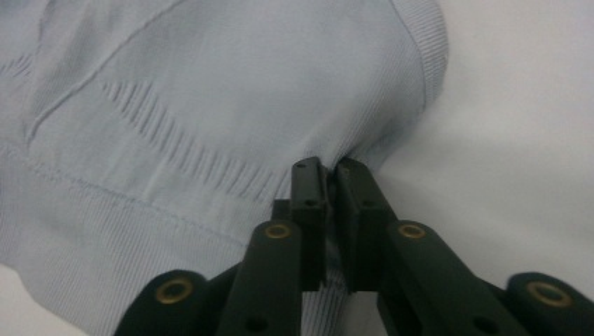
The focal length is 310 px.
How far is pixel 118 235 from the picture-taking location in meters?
0.14

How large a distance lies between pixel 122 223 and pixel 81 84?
0.11 metres

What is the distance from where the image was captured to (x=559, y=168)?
0.11 m

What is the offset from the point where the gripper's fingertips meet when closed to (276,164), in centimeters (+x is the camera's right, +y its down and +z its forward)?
(-1.7, -0.8, 1.3)

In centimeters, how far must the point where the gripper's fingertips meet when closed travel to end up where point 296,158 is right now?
1.7

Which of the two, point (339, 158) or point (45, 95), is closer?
point (339, 158)

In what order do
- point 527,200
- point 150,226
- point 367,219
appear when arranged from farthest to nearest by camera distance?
point 150,226, point 527,200, point 367,219

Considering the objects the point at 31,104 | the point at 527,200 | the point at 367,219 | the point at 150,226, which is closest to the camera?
the point at 367,219

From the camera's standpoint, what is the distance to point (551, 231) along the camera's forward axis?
105 millimetres

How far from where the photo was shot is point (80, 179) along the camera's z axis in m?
0.16

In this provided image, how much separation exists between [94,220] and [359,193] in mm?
131

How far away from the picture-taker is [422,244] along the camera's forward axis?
0.217ft

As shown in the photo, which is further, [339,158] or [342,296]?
[339,158]

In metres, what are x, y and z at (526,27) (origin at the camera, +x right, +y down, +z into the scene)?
(0.105, -0.064, 0.139)

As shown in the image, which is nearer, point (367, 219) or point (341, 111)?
point (367, 219)

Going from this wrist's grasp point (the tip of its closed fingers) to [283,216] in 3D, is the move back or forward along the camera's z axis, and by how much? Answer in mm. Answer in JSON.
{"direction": "back", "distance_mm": 26}

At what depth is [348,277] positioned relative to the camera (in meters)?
0.08

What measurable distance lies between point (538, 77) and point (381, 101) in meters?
0.07

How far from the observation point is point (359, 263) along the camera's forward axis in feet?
0.26

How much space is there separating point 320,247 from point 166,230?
81 mm

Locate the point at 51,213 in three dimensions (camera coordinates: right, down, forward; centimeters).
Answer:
(-13.1, 2.4, 16.1)

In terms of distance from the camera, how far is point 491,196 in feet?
0.37

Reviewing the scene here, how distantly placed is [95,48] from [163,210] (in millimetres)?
135

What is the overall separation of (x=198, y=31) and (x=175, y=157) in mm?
84

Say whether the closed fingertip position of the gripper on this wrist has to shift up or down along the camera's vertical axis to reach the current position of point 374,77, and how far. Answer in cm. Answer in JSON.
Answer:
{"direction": "up", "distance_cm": 4.1}

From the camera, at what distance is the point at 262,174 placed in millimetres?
125

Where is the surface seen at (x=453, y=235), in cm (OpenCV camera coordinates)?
(5.8, 2.5, 11.1)
